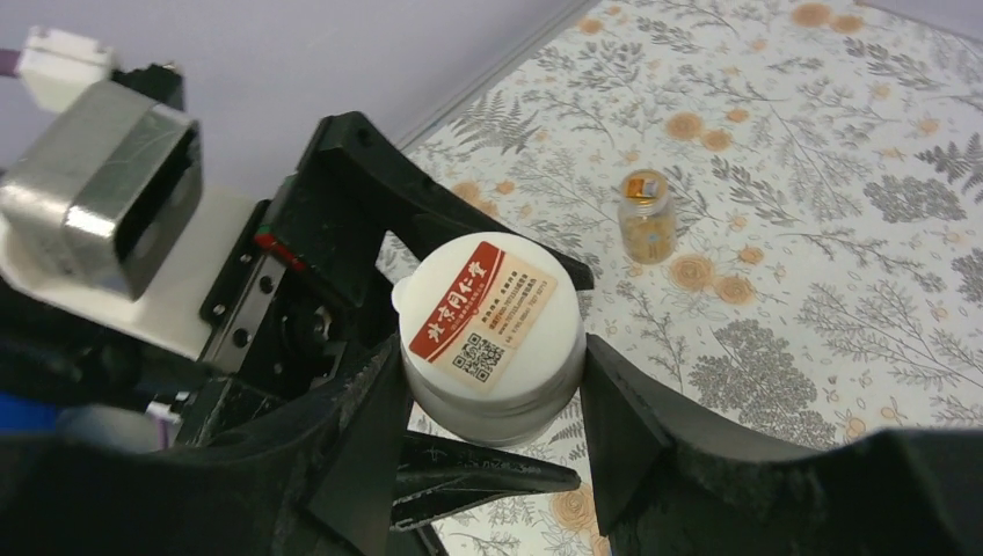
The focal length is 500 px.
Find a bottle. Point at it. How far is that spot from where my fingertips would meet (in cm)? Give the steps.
Where the fingertips would meet: at (493, 345), depth ≈ 14.9 cm
Bottle: at (646, 211), depth ≈ 42.4 cm
Ahead = object depth − fingertip depth = 42.4 − 14.9 = 27.5 cm
Right of the fingertips ≈ 12.8 cm
Down from the fingertips ≈ -7.9 cm
Straight-line distance = √(ahead² + right² + down²) = √(27.5² + 12.8² + (-7.9)²) = 31.3 cm
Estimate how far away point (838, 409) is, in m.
0.39
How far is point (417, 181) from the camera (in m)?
0.20
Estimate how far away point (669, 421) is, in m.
0.08
